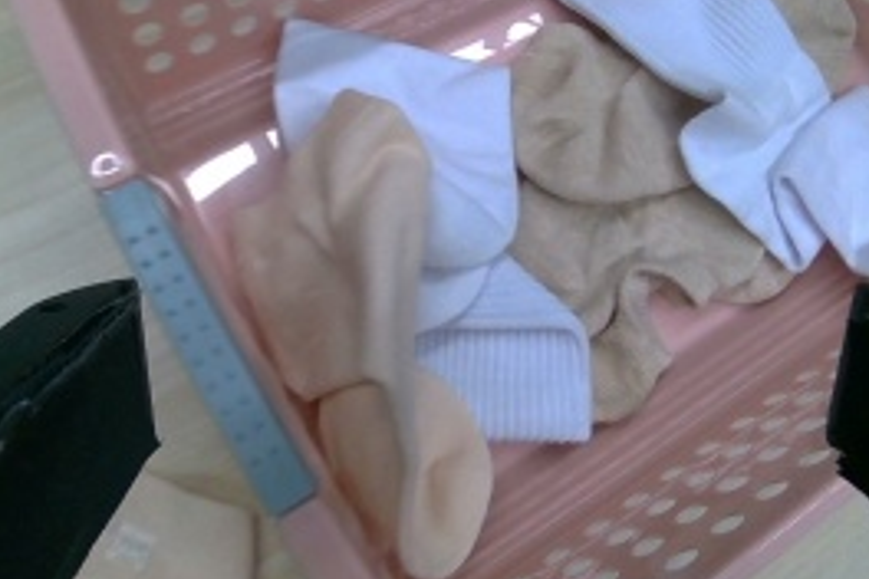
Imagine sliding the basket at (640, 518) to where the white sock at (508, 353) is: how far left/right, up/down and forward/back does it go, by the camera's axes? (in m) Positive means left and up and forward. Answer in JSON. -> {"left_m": 0.036, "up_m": 0.045, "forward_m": 0.025}
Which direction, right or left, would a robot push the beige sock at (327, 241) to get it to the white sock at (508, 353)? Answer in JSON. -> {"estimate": "right"}
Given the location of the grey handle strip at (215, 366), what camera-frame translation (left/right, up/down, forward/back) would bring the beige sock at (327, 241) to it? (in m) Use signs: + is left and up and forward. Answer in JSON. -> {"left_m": 0.016, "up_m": -0.029, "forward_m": -0.055}
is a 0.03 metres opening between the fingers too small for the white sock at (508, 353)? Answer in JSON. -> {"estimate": true}
